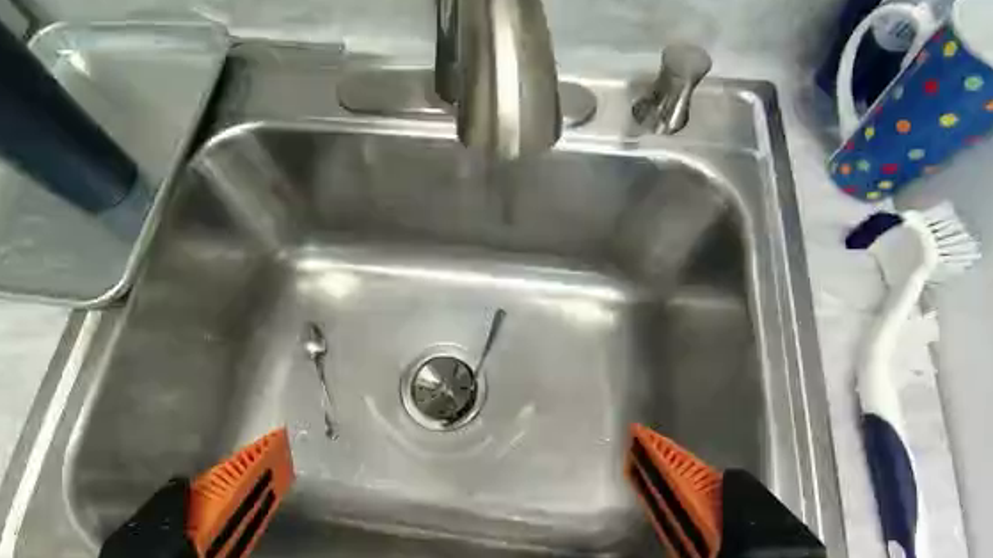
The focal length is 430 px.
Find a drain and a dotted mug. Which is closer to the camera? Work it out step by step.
Drain: pixel (441, 393), depth ~ 53.6 cm
Dotted mug: pixel (887, 150), depth ~ 32.8 cm
Compare the depths: 32.8 < 53.6
Closer to the camera: dotted mug
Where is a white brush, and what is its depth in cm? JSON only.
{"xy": [922, 247], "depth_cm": 31.4}
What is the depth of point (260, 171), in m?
0.46
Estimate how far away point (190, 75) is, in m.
0.45
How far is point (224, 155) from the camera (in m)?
0.44
